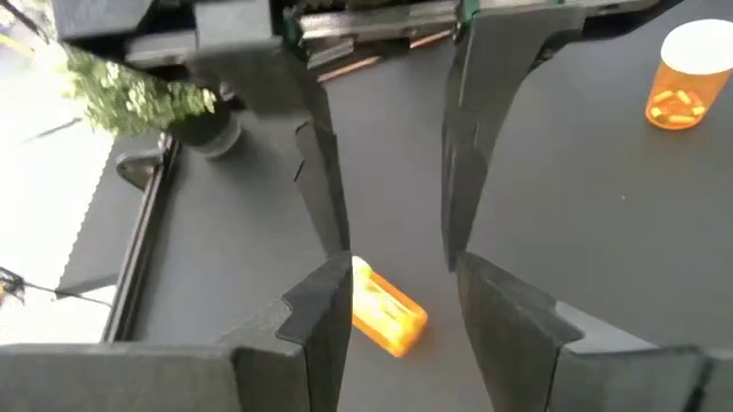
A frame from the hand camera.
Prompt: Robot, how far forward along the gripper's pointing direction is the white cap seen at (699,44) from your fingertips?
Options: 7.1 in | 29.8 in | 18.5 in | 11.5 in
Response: 7.1 in

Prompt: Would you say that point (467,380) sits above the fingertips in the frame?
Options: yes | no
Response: no

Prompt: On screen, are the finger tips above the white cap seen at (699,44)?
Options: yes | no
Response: no

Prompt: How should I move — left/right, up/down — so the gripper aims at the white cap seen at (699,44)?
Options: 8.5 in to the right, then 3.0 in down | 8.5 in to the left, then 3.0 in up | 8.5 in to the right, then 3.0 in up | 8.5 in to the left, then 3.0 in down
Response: 8.5 in to the right, then 3.0 in up

